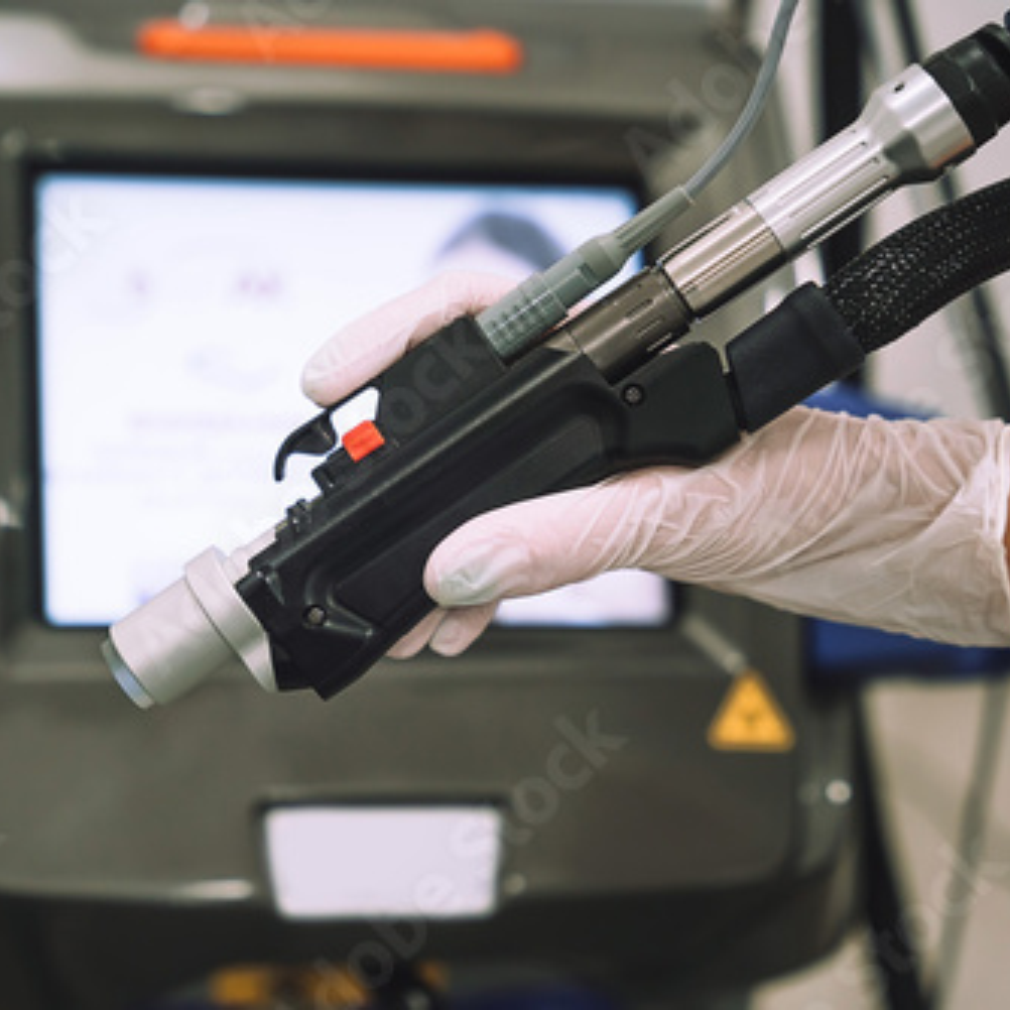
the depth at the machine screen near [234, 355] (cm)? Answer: 80.8
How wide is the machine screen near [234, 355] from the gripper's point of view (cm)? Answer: 25.3
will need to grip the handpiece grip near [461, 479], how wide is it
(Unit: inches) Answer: 1.5
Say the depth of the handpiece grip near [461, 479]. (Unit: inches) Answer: 21.3
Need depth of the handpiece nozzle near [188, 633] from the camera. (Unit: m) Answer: 0.527
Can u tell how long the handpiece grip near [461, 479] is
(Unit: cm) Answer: 13.9
